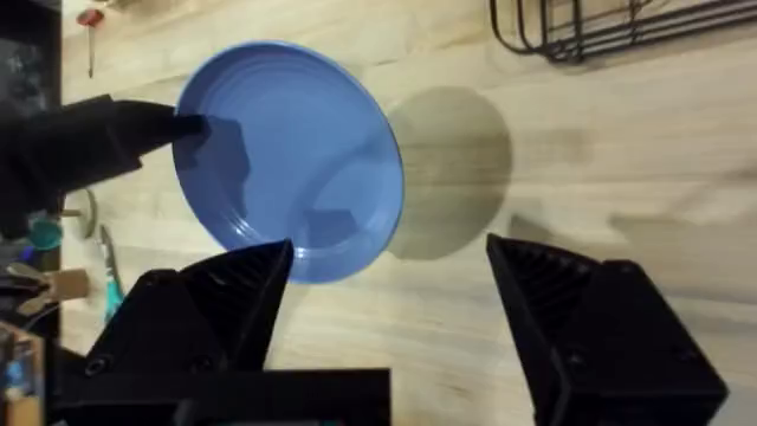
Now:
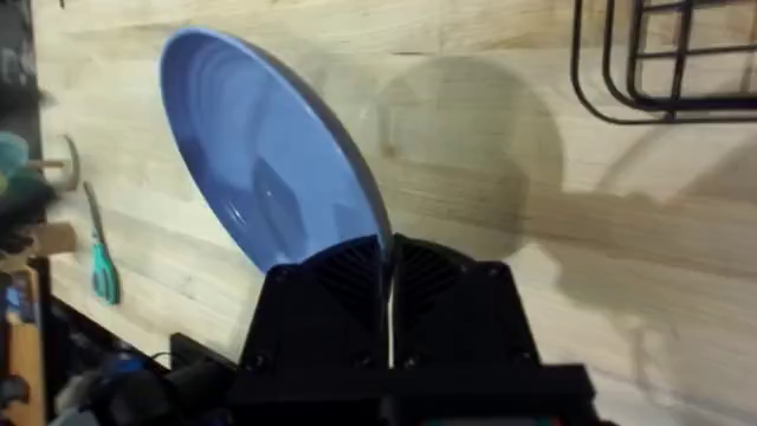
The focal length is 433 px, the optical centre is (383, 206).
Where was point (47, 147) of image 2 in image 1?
[67, 201]
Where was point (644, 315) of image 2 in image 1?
[589, 230]
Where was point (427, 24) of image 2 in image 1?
[396, 38]
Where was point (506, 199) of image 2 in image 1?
[471, 160]
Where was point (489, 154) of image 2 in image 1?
[453, 127]
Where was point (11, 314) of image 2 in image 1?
[10, 389]
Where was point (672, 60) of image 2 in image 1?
[575, 32]
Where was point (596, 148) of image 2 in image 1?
[532, 105]
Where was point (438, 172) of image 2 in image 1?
[414, 149]
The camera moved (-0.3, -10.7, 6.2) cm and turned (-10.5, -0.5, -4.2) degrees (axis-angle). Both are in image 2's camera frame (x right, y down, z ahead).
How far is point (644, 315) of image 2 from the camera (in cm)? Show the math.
Same point in image 1: (589, 230)
Lens distortion: small
Corrected for the turn = (589, 230) rotated by (10.5, 0.5, 4.2) degrees = (595, 166)
Parallax in y = 166 - 315 = -149 px
Pixels from centre = 166 - 206 = -40 px
Depth = (focal length × move down - pixels from centre × move ahead) / parallax = (433 × (-10.7) - (-40) × 6.2) / (-149) = (-4633.1 - (-248)) / (-149) = -4385.1 / (-149) = 29.4 cm
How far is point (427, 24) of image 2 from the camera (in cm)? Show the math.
Same point in image 1: (396, 38)
Lens distortion: small
Corrected for the turn = (396, 38) rotated by (10.5, 0.5, 4.2) degrees = (418, -60)
Parallax in y = -60 - 24 = -84 px
Pixels from centre = -60 - 206 = -266 px
Depth = (focal length × move down - pixels from centre × move ahead) / parallax = (433 × (-10.7) - (-266) × 6.2) / (-84) = (-4633.1 - (-1649.2)) / (-84) = -2983.9 / (-84) = 35.5 cm
